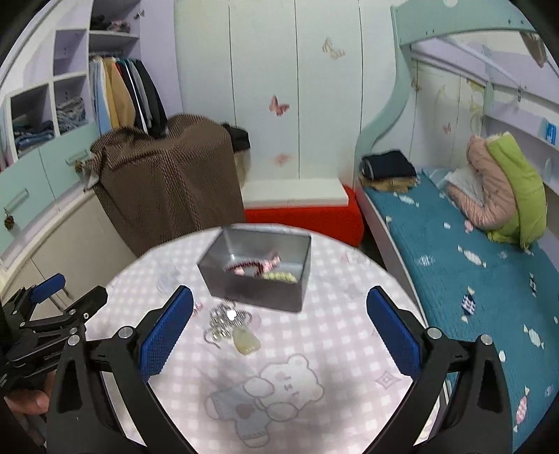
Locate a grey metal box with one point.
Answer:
(259,272)

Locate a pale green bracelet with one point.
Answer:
(281,277)

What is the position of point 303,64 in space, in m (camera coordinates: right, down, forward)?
(0.143, -0.958, 0.994)

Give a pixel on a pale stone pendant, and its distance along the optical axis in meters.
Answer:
(246, 342), 0.246 meters

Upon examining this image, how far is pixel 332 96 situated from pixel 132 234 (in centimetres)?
132.4

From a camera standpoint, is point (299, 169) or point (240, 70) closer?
point (240, 70)

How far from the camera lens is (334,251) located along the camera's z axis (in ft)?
1.230

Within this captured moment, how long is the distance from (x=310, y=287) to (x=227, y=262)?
5.77 inches

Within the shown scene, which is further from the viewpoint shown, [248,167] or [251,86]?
[248,167]

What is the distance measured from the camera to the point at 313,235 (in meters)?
0.416

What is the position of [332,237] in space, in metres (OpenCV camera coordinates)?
(0.315, 0.058, 1.265)

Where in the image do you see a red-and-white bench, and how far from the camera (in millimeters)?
(300, 206), 1196 millimeters

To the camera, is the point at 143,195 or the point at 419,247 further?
the point at 419,247

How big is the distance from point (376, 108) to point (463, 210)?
2.673 ft

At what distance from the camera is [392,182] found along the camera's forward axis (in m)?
1.087

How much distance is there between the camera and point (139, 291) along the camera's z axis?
317mm

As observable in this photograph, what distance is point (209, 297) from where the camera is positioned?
309mm

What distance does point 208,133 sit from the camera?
33.41 inches

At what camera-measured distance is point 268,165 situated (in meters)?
1.390

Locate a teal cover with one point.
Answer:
[472, 265]

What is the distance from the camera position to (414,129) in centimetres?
113.8

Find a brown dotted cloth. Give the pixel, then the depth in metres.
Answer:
(168,182), 0.639 metres

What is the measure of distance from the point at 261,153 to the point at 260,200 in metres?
0.357
